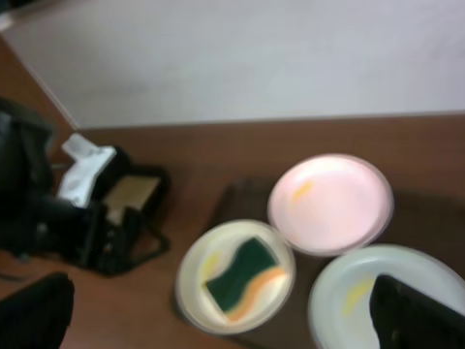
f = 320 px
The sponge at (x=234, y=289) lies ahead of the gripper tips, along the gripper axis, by 277 mm.
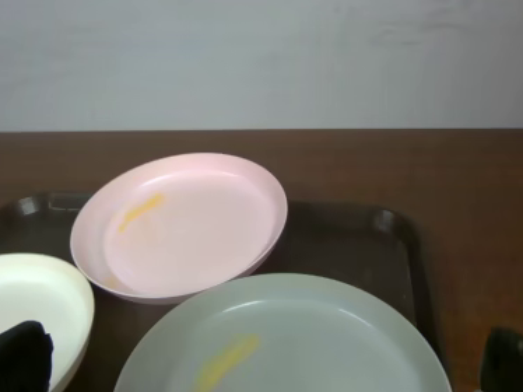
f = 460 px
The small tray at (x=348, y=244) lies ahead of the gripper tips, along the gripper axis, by 264 mm.
